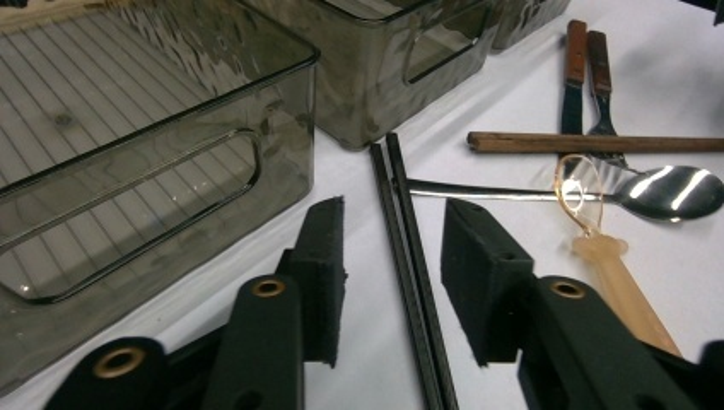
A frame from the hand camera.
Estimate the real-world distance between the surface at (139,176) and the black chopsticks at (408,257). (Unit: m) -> 0.115
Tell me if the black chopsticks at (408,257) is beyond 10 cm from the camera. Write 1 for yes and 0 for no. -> 1
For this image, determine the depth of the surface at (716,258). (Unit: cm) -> 19.4
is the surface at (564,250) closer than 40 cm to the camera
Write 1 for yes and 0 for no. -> 1
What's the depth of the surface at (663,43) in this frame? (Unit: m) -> 0.351
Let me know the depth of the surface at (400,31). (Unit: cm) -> 16.9
